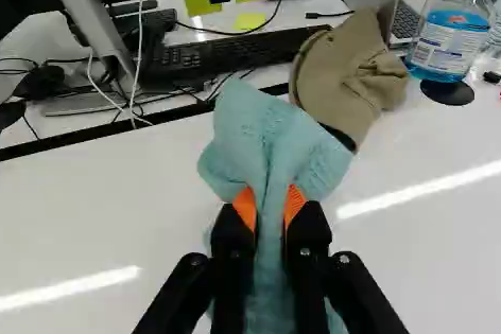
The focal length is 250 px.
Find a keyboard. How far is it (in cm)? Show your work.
Position in the image: (190, 62)
Edges: (145, 69), (299, 46)
Span in pixels = √((299 - 145)² + (69 - 46)²) = 156 px
Actual span ≈ 31.1 cm
Distance = focal length · actual span / span in pixels = 250 · 31.1 / 156 = 49.8 cm
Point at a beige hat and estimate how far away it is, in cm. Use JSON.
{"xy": [348, 78], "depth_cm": 44.1}
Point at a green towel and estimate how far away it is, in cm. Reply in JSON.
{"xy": [269, 146], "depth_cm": 15.8}
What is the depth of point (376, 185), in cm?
34.7
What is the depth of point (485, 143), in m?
0.380
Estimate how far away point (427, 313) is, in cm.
24.9
